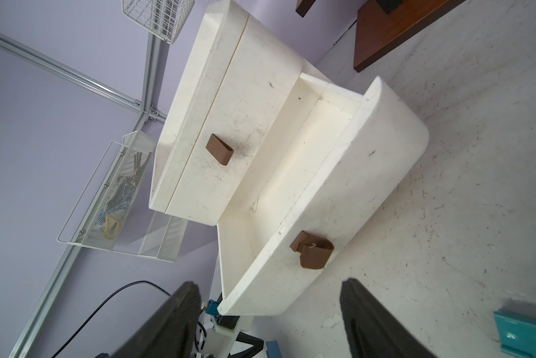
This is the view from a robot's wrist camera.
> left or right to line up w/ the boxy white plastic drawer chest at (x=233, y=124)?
left
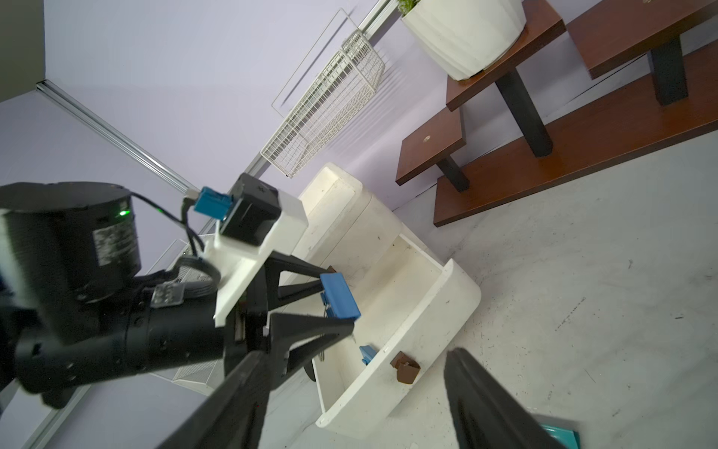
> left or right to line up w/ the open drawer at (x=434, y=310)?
right
